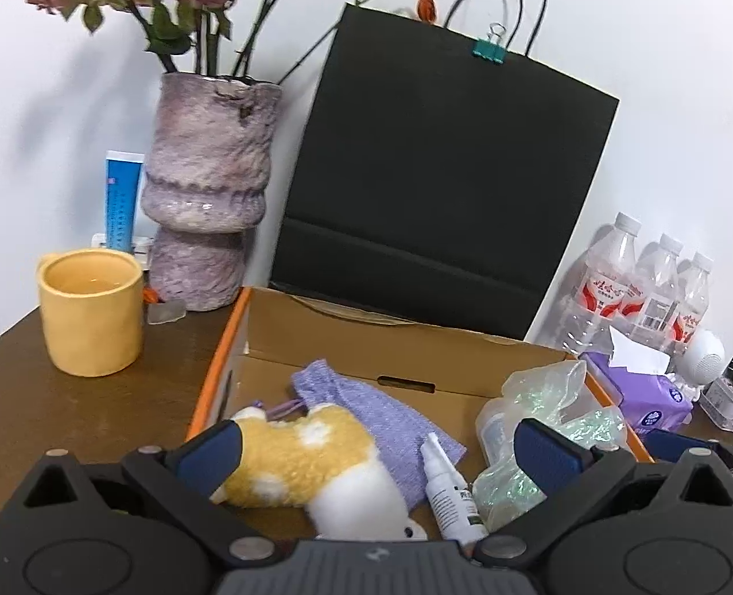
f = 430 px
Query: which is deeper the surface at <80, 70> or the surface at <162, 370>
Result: the surface at <80, 70>
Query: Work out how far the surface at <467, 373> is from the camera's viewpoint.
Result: approx. 16.2 in
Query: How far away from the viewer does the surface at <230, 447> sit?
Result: approx. 4.8 in
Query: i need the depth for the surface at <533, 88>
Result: approx. 12.4 in
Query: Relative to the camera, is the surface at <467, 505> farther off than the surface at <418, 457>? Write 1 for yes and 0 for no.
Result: 0
